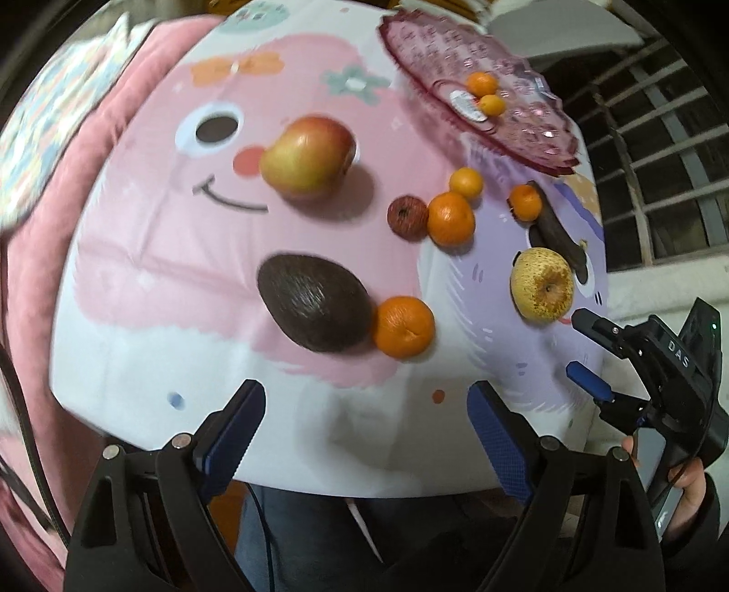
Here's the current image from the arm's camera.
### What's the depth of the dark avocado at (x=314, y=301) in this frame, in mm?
158 millimeters

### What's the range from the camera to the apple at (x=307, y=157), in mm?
153 millimeters

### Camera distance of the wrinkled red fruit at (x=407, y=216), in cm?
20.6 centimeters

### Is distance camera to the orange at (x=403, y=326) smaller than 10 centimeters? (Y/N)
N

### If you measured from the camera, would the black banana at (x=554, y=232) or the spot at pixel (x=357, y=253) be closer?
the spot at pixel (x=357, y=253)

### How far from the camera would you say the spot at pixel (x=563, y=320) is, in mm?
279 millimeters

